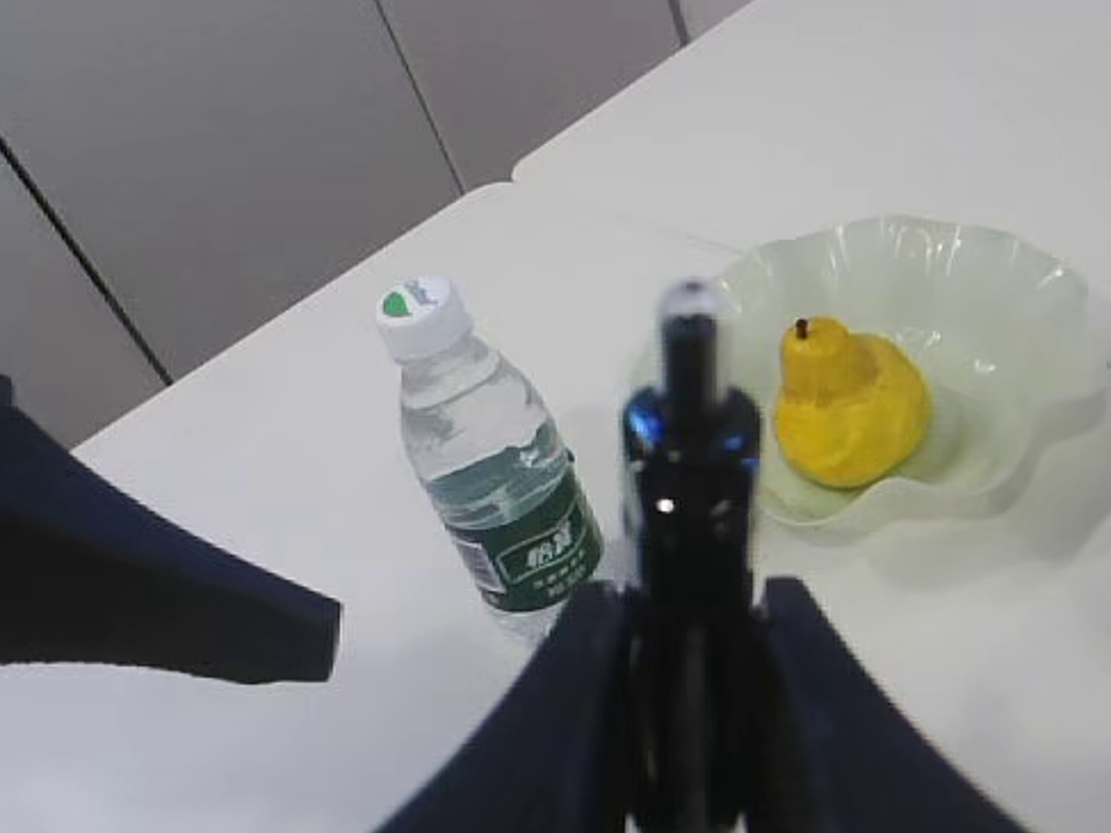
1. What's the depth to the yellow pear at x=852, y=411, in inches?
roughly 19.7 in
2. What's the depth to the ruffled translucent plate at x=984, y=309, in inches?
roughly 22.7 in
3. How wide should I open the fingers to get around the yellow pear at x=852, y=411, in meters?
roughly 0.071 m
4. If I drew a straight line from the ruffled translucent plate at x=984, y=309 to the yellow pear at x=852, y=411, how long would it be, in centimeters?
roughly 12.0 cm
